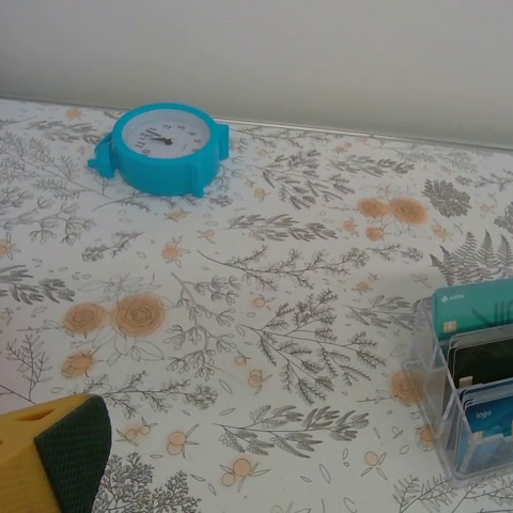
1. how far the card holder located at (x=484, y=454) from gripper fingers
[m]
The card holder located at (x=484, y=454) lies roughly 0.252 m from the fingertips.
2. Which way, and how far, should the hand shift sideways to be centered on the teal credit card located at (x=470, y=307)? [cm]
Lining my fingers up with the teal credit card located at (x=470, y=307) takes a sideways move of 12.2 cm to the right.
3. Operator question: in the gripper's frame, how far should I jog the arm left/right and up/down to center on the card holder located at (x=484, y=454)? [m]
To center the card holder located at (x=484, y=454) on the tool axis, the gripper moves 0.123 m to the right and 0.175 m down.
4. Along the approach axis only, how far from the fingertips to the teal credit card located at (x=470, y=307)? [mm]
For the fingertips to be even with the teal credit card located at (x=470, y=307), the arm must advance 198 mm.
